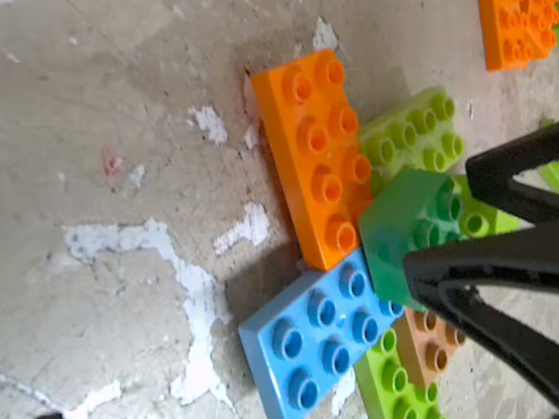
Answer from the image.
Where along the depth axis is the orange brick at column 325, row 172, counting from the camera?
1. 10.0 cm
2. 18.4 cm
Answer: 2
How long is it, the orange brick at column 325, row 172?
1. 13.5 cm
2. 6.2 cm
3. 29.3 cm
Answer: 2
